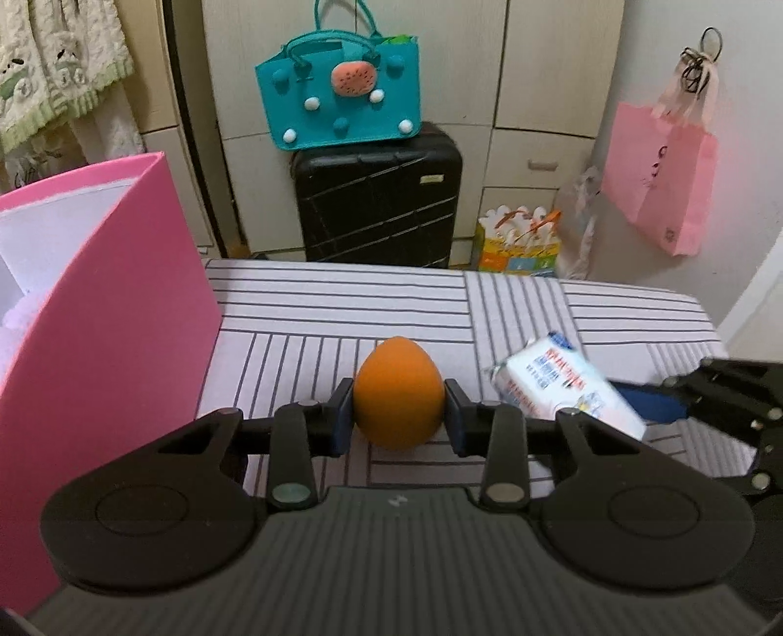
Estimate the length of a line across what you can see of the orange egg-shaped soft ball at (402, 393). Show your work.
Physical size ≈ 3.5 cm
Opposite edges: (353, 393), (444, 393)
Size in the image = 444 − 353 = 91 px
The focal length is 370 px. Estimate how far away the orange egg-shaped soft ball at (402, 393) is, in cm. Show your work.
Distance from the camera = focal length × physical size / size in the image = 370 × 3.5 / 91 = 14.2 cm
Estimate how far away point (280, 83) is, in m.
0.553
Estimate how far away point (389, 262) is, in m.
0.844
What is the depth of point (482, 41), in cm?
67.8
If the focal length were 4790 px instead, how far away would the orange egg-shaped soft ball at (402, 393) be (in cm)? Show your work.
Distance from the camera = focal length × physical size / size in the image = 4790 × 3.5 / 91 = 184.2 cm
